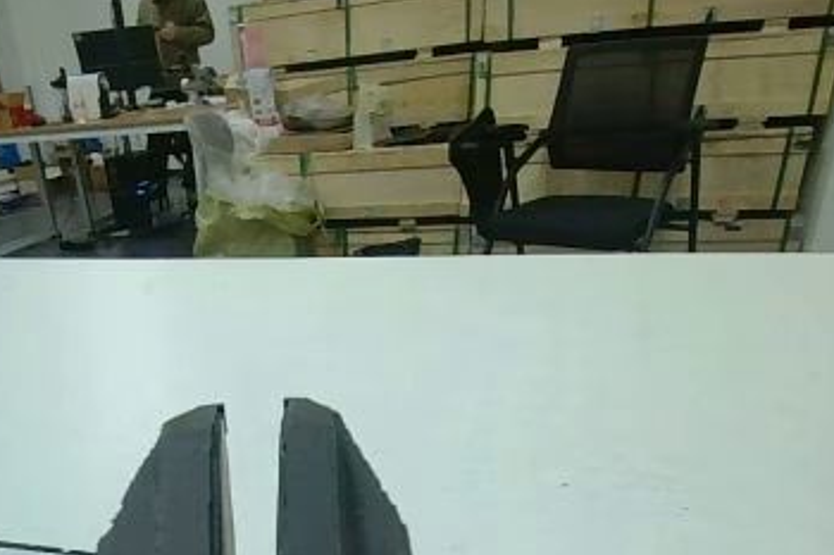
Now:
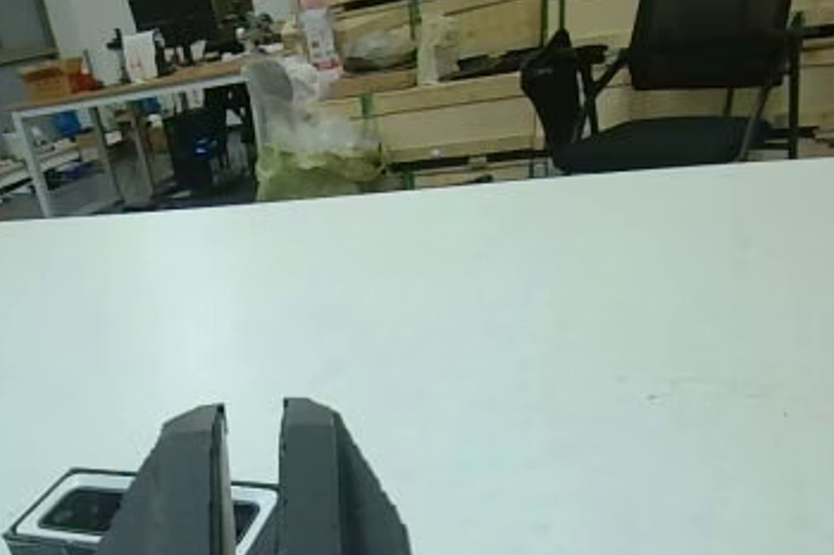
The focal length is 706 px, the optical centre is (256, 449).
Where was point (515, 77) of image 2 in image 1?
[444, 148]
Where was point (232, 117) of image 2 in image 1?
[173, 162]
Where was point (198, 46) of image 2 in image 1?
[143, 92]
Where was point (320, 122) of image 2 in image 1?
[260, 176]
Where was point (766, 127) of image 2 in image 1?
[669, 209]
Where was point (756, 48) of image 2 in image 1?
[663, 136]
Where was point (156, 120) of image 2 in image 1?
[97, 158]
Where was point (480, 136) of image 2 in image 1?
[409, 200]
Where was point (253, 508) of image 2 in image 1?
out of view
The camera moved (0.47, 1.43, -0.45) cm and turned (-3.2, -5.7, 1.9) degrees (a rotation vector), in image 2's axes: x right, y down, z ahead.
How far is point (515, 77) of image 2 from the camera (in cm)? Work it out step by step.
Same point in image 1: (444, 148)
Lens distortion: small
Corrected for the turn = (444, 148) rotated by (3.2, 5.7, -1.9) degrees = (516, 82)
Disparity in y = 82 - 77 = 5 px, too small to triangulate
Estimated depth ~ 224.1 cm
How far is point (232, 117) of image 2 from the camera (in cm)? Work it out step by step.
Same point in image 1: (173, 162)
Lens distortion: small
Corrected for the turn = (173, 162) rotated by (3.2, 5.7, -1.9) degrees = (232, 119)
Disparity in y = 119 - 117 = 2 px, too small to triangulate
Estimated depth ~ 350.6 cm
